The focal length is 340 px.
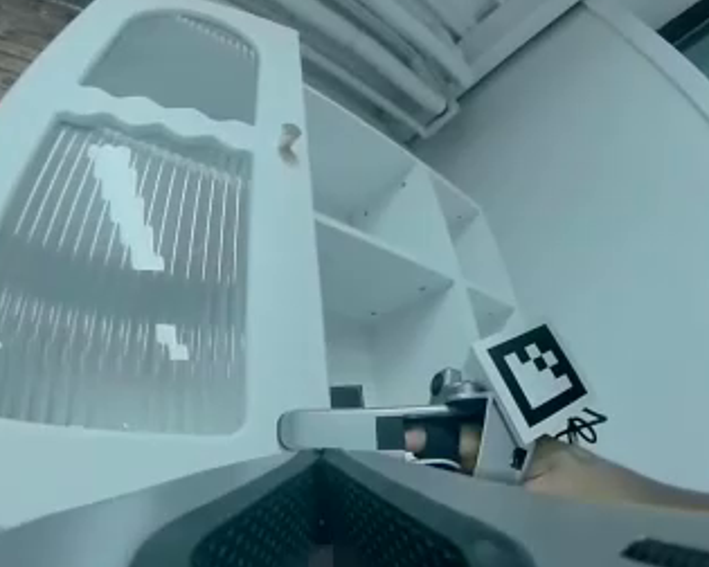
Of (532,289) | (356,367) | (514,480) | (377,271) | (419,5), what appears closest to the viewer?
(514,480)

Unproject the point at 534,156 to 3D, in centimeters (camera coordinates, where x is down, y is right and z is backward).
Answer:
(-47.2, 67.9, -117.4)

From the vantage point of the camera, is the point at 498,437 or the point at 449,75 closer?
the point at 498,437

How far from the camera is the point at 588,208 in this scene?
0.998 m

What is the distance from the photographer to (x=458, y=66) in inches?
44.56

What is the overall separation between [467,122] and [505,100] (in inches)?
7.67

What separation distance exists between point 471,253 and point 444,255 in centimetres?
28.6

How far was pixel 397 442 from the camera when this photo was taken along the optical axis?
0.178 m

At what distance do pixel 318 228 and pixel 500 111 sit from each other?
1.291 metres

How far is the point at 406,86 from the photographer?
1.185m

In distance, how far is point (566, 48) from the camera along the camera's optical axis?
1.125 m

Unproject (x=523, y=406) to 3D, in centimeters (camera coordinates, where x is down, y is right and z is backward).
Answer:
(6.8, 9.5, -17.7)

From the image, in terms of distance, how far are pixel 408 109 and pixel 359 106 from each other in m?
0.209

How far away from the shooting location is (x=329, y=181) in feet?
2.529

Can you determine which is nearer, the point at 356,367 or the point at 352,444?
the point at 352,444

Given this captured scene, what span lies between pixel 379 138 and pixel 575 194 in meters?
0.771

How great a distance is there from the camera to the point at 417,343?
0.655m

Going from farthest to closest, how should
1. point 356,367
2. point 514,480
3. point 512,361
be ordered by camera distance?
point 356,367 → point 512,361 → point 514,480

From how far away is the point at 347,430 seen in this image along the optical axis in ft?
0.598

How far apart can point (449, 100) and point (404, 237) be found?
90.3 centimetres

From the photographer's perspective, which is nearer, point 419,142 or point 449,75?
point 449,75

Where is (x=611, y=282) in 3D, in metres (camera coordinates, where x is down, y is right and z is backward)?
(-0.005, 0.766, -0.905)

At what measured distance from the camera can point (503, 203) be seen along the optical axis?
1.235 metres
